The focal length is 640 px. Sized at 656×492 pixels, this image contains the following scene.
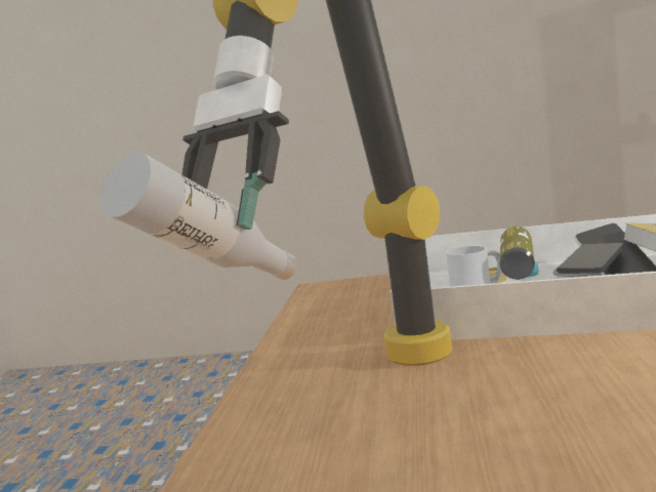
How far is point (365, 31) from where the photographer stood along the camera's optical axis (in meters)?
0.736

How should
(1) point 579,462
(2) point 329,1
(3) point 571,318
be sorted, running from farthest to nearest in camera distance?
(3) point 571,318 → (2) point 329,1 → (1) point 579,462

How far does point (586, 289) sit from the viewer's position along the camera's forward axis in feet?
2.739

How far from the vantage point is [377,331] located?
97.7 cm

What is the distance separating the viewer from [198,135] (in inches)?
26.80

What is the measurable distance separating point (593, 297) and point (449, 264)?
0.858 feet

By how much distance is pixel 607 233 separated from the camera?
109.2 cm

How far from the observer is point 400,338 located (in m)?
0.825

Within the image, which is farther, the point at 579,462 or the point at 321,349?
the point at 321,349

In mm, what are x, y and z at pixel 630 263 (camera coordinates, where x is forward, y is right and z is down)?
(1018, 478, 28)

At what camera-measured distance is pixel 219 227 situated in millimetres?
591

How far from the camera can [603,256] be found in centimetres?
98.4

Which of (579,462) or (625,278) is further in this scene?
(625,278)

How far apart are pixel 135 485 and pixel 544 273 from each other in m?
1.995

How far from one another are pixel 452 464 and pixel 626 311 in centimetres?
38.6

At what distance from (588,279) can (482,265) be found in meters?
0.218

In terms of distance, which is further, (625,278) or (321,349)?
(321,349)

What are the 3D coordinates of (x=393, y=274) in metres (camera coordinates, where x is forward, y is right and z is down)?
(0.827, 0.084, 0.036)

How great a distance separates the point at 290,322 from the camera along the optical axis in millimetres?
1092

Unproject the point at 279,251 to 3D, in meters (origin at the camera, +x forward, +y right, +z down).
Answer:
(0.688, -0.052, 0.006)

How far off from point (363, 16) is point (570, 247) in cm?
68.4

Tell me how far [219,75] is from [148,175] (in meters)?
0.186

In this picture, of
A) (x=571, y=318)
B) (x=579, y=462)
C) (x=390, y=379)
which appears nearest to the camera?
(x=579, y=462)
